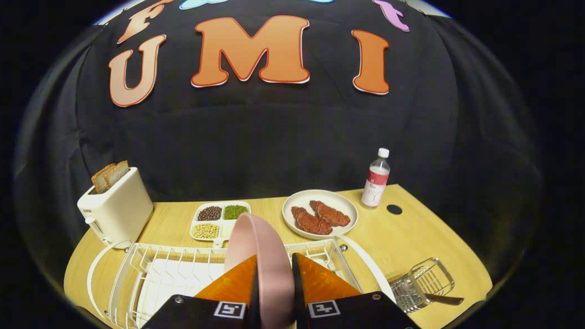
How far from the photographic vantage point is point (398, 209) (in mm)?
483

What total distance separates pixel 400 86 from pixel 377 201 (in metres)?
0.482

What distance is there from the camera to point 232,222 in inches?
15.27

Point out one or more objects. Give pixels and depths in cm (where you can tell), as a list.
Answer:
- white toaster (117,209)
- wooden table (416,240): 34.2 cm
- pink plate (262,251): 11.0 cm
- white wire dish rack (159,272)
- white plate (340,203): 48.4 cm
- small wire basket (424,289)

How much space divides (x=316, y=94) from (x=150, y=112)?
0.537 metres

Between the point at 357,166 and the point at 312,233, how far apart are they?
1.242 ft

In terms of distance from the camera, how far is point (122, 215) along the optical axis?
0.820 feet

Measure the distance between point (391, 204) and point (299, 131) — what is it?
39.6cm

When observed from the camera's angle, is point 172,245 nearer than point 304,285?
No

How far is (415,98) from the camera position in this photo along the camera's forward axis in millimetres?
553

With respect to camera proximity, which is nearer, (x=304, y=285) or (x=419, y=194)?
(x=304, y=285)

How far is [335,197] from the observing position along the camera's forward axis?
1.660ft

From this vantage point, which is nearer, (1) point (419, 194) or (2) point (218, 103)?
(2) point (218, 103)

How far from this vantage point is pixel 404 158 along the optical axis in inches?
25.80

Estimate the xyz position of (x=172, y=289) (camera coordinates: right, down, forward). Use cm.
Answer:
(-20.3, 24.2, 18.7)

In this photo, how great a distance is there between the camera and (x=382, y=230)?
39.0cm

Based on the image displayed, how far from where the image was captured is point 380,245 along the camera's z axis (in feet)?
1.107

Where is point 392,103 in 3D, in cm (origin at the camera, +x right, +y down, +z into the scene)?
(36.4, -25.8, 55.4)
